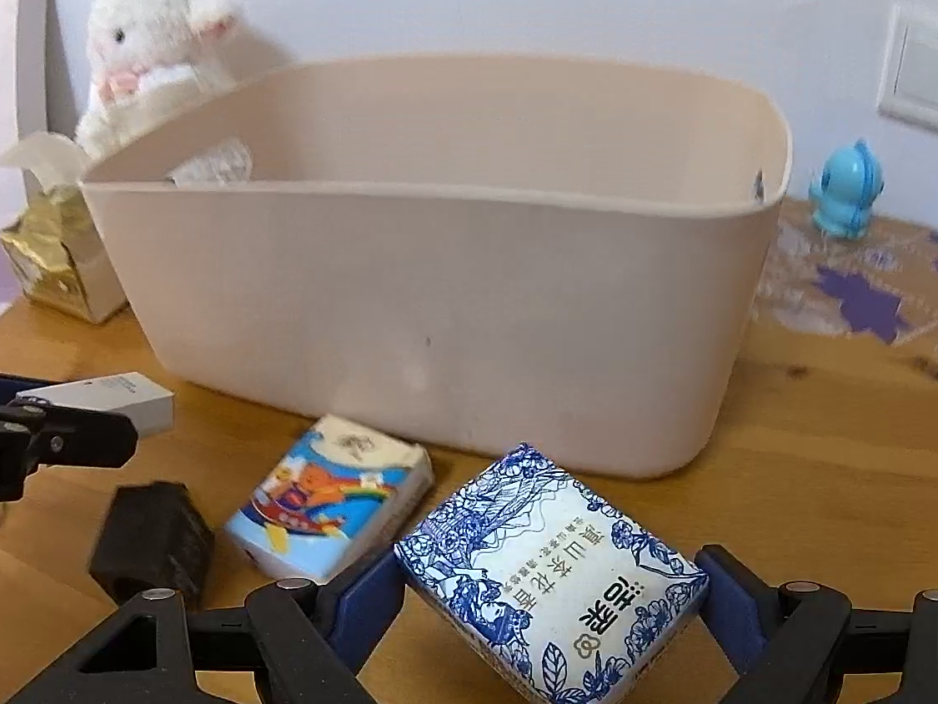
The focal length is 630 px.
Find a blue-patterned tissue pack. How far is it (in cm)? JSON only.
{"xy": [563, 592], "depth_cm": 12.4}
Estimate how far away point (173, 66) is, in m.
0.357
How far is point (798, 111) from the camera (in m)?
0.412
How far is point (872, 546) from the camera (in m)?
0.215
